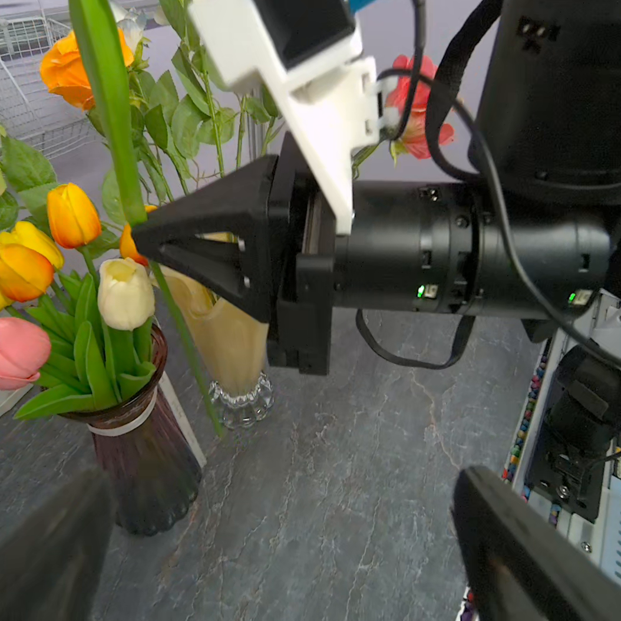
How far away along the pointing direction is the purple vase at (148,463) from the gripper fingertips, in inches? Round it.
Approximately 7 inches.

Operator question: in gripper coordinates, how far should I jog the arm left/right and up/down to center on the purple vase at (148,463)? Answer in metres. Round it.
It's 0.12 metres to the left and 0.23 metres down.

